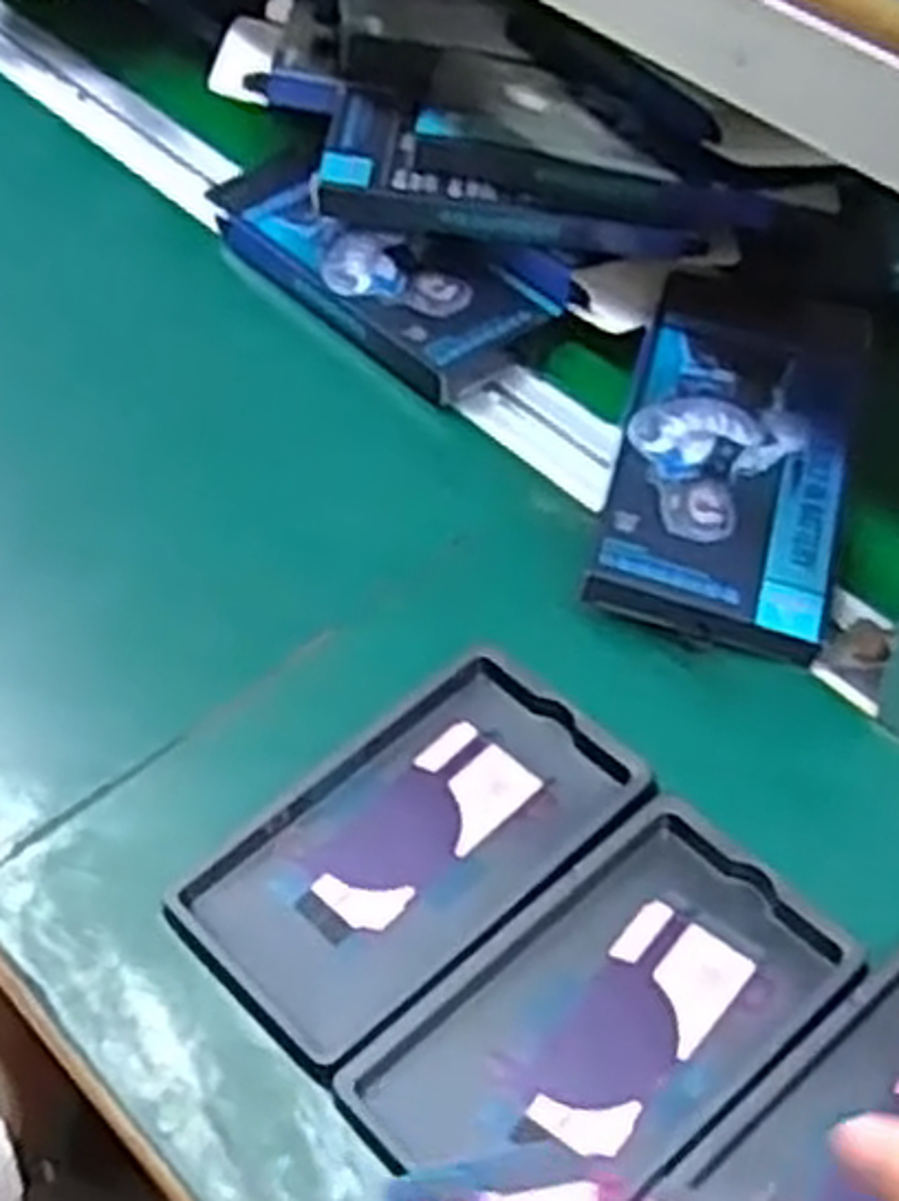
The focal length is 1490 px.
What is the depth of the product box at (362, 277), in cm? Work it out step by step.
Edge pixels: (237, 178), (507, 365)
Actual size ~ 15.6 cm
Apparent size = sqrt((507 - 237)**2 + (365 - 178)**2) = 328 px
Depth = focal length * actual size / apparent size = 1490 * 15.6 / 328 = 70.9 cm
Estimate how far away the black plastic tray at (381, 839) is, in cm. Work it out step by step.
Edge pixels: (241, 1003), (571, 711)
Actual size ~ 15.6 cm
Apparent size = sqrt((571 - 241)**2 + (1003 - 711)**2) = 441 px
Depth = focal length * actual size / apparent size = 1490 * 15.6 / 441 = 52.7 cm
